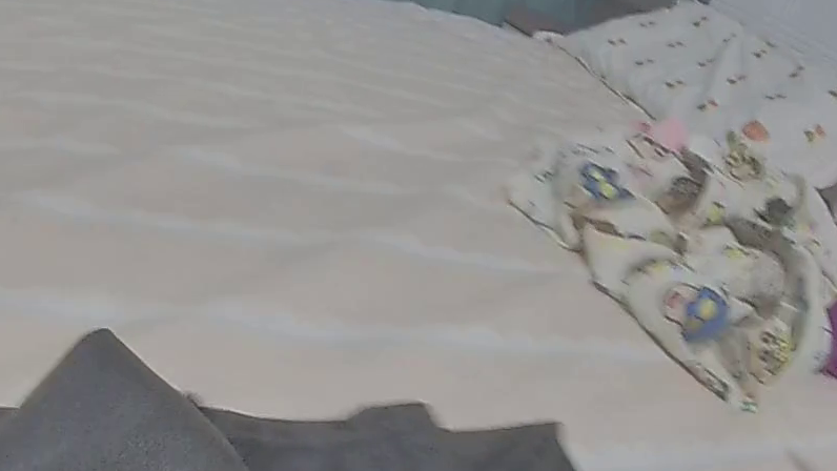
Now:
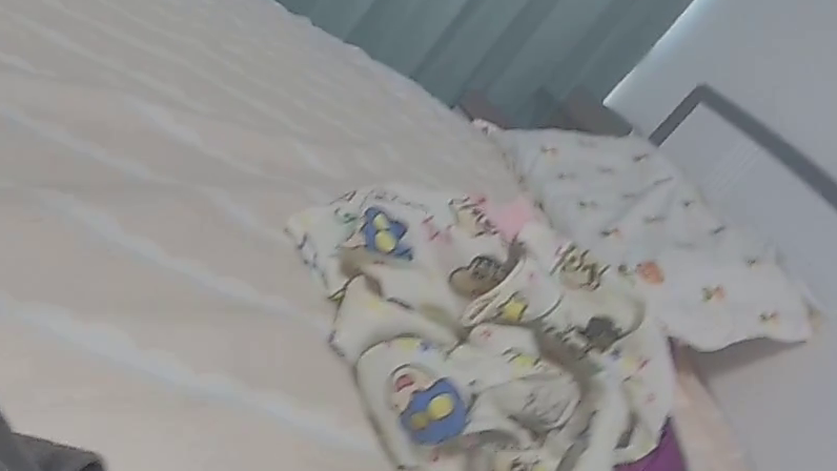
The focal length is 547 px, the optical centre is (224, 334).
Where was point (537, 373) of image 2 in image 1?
[751, 260]
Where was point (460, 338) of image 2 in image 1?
[678, 249]
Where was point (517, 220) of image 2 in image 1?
[678, 135]
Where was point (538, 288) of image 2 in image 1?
[726, 190]
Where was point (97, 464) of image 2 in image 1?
[553, 427]
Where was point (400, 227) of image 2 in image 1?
[611, 174]
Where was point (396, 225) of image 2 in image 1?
[608, 173]
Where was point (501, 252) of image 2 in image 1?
[683, 168]
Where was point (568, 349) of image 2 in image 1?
[760, 233]
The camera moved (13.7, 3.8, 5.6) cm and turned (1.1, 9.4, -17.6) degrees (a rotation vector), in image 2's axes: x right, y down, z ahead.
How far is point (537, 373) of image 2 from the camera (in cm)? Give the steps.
Match in image 1: (751, 260)
Lens distortion: too large to triangulate
Depth by eye: about 29.3 cm
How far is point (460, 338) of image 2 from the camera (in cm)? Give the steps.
Match in image 1: (678, 249)
Lens distortion: too large to triangulate
Depth by eye: about 32.9 cm
